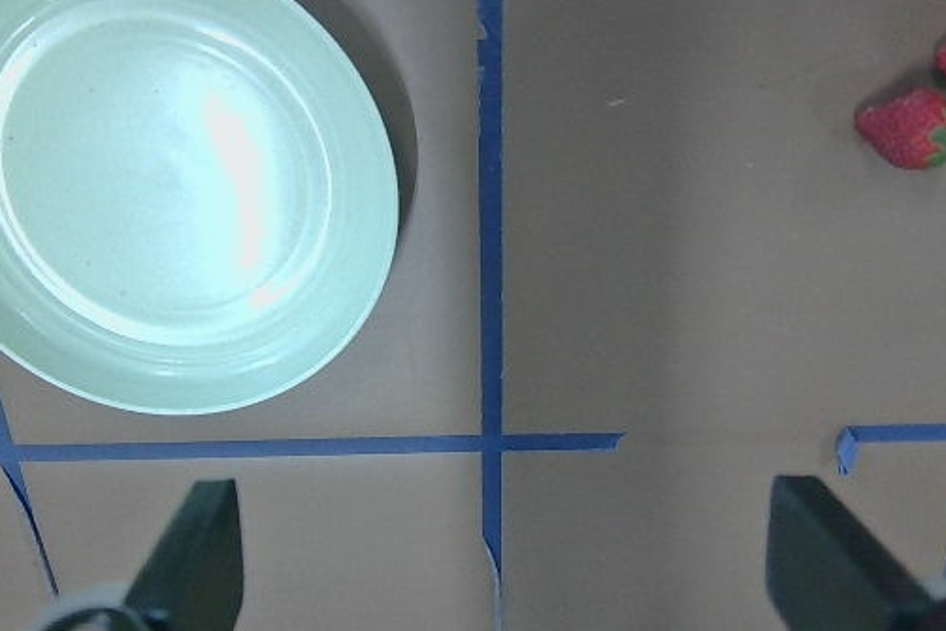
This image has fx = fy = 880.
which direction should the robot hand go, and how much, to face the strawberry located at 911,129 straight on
right by 6.4 inches, up by 2.4 inches
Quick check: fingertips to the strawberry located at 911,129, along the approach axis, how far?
7.6 inches
